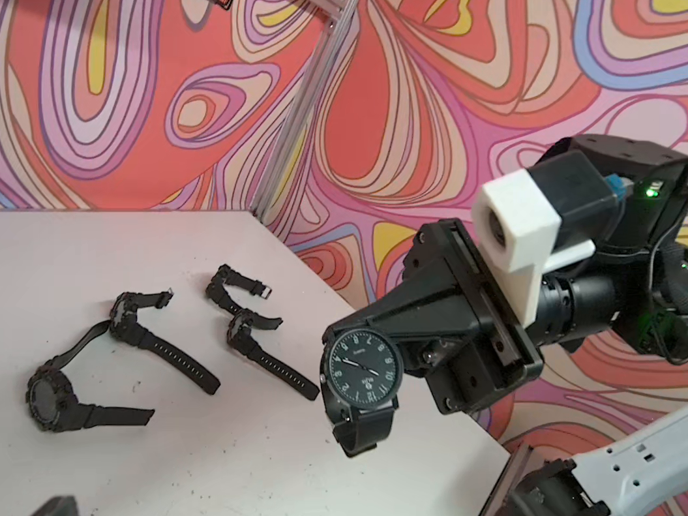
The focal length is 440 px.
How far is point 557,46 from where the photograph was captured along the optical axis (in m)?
0.745

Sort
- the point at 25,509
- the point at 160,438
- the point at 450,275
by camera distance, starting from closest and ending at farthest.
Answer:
the point at 450,275 < the point at 25,509 < the point at 160,438

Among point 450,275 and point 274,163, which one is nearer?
point 450,275

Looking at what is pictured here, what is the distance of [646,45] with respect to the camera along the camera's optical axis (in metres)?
0.690

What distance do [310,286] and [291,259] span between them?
0.084m

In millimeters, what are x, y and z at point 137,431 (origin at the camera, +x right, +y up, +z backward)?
(-213, -167, -419)

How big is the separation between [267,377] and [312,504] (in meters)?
0.172

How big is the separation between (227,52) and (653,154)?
2.303ft

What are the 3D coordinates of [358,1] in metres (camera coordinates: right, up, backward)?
(0.021, 0.487, -0.922)

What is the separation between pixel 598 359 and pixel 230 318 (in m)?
0.578

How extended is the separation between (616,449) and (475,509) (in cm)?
19.6

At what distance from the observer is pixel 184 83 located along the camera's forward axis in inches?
29.67

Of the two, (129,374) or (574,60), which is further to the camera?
(574,60)

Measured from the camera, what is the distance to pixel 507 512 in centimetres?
9.5

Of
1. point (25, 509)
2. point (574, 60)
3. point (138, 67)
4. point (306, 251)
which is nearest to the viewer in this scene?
point (25, 509)

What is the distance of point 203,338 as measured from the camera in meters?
0.583

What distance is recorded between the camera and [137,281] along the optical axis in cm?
60.6

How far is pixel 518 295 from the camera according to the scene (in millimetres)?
245

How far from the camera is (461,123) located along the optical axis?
825 millimetres

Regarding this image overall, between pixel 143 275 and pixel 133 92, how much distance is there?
0.959ft

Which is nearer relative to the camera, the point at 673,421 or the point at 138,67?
the point at 673,421

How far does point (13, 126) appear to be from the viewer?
573 millimetres

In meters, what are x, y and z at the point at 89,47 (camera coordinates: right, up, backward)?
(-0.374, 0.288, -0.604)
